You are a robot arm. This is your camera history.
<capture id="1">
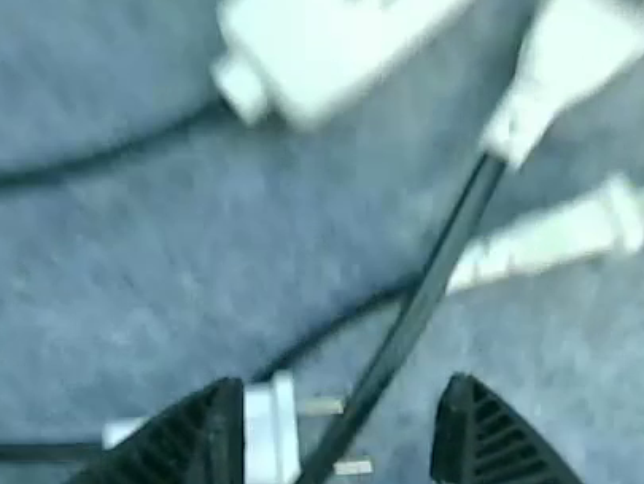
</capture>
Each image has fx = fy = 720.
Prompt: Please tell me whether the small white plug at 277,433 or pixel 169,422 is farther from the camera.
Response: the small white plug at 277,433

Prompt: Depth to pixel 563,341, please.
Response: 16 cm.

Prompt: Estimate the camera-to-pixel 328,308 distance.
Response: Approximately 16 cm.

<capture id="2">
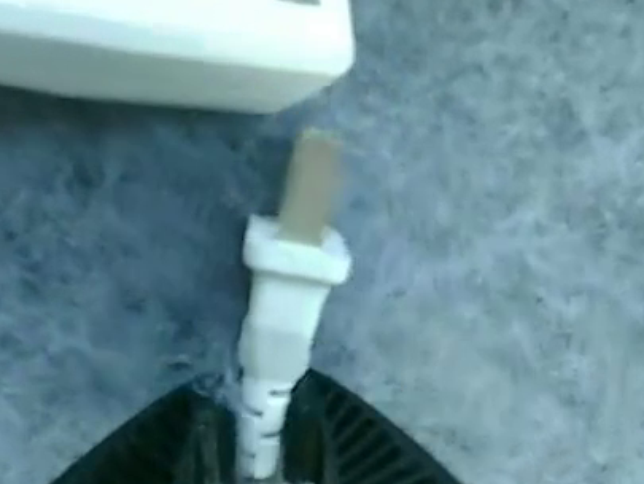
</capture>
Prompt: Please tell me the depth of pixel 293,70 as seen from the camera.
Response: The camera is 9 cm from pixel 293,70.

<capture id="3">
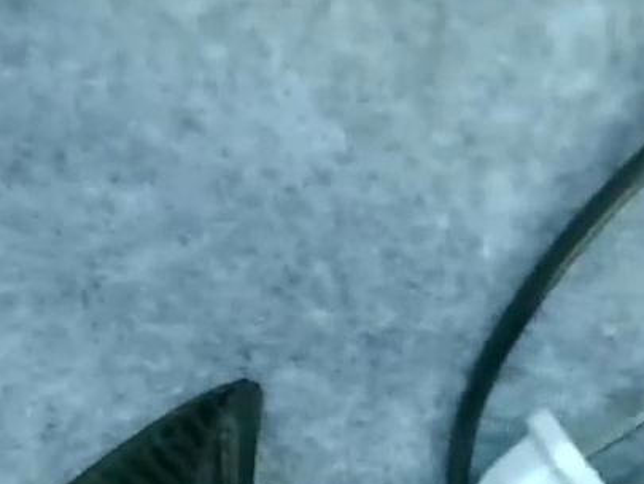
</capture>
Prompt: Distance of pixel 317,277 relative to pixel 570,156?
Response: Close to 4 cm.

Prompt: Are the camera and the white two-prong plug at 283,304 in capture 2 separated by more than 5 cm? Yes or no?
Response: yes

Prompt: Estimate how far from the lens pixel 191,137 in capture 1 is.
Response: Around 16 cm.

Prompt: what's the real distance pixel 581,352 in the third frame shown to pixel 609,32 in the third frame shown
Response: ~5 cm

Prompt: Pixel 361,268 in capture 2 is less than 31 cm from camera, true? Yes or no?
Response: yes

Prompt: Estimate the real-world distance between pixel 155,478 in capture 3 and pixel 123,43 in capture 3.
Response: The distance is about 6 cm.

